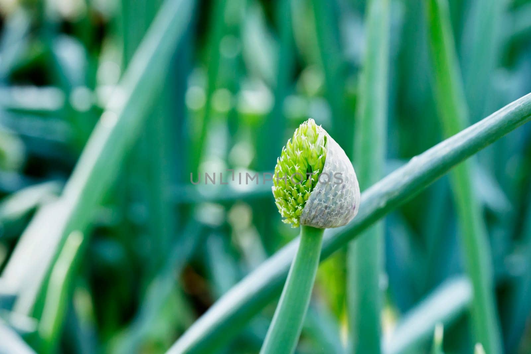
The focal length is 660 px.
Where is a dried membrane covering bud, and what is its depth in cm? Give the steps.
Pixel: (315, 180)
Endpoints: (301, 124), (326, 227)
Size in the image = sqrt((326 - 301)**2 + (227 - 124)**2) = 106 px
Actual size ~ 3.2 cm
Distance from the camera = focal length * actual size / size in the image = 660 * 3.2 / 106 = 19.9 cm
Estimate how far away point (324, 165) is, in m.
0.20
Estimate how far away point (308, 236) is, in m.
0.20
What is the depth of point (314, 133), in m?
0.20
